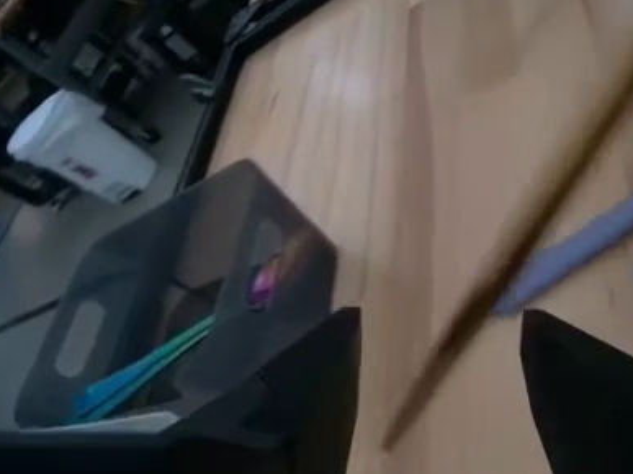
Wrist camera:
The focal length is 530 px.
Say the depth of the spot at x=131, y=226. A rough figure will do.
16 inches

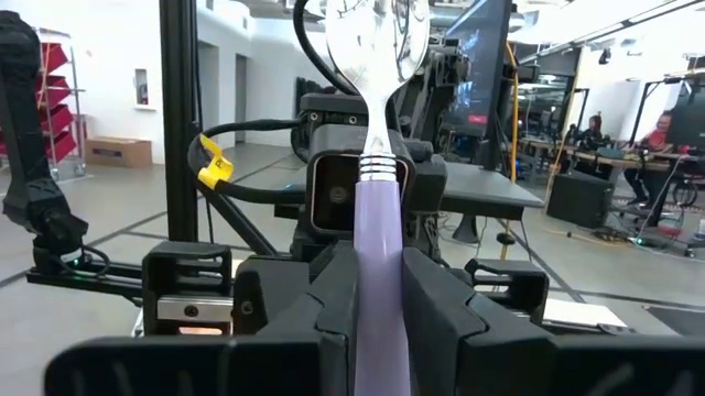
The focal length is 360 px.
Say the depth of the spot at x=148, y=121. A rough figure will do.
190 inches

